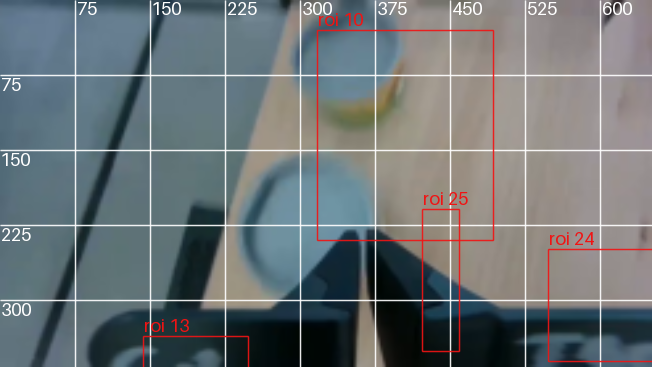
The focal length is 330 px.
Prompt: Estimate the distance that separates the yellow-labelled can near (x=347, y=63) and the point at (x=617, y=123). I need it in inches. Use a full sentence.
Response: The yellow-labelled can near (x=347, y=63) and the point at (x=617, y=123) are 5.6 inches apart.

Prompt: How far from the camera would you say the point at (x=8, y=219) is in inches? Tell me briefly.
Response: The depth at the point at (x=8, y=219) is 60.4 inches.

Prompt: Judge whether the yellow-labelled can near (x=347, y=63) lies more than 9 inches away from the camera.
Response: no

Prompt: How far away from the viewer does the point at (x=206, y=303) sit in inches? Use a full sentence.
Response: In this image, the depth of the point at (x=206, y=303) is roughly 8.5 inches.

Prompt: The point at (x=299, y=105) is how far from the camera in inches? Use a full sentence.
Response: The photo places the point at (x=299, y=105) at a depth of 8.7 inches.

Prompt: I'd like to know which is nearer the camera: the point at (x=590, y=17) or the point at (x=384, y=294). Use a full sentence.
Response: Of the point at (x=590, y=17) and the point at (x=384, y=294), nearest the camera position is the point at (x=384, y=294).

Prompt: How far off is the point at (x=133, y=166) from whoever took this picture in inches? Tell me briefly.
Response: The depth at the point at (x=133, y=166) is 54.7 inches.

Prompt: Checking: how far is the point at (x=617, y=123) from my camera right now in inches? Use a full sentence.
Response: From the viewpoint of this photo, the point at (x=617, y=123) is 6.5 inches away.

